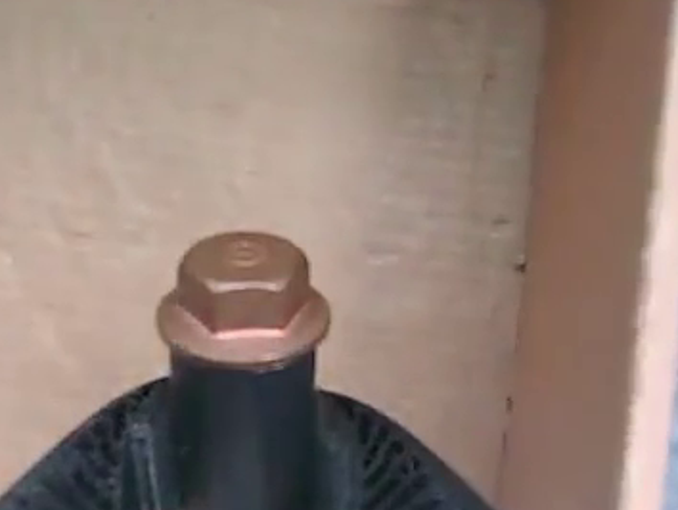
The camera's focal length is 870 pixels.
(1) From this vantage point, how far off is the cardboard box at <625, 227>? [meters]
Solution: approx. 0.108 m
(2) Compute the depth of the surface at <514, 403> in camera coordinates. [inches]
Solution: approx. 6.4 in
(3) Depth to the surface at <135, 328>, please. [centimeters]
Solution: approx. 17.1 cm
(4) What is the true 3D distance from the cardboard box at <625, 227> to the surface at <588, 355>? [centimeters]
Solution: approx. 1.9 cm
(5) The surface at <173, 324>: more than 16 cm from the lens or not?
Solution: no
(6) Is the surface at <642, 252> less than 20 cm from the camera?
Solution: yes
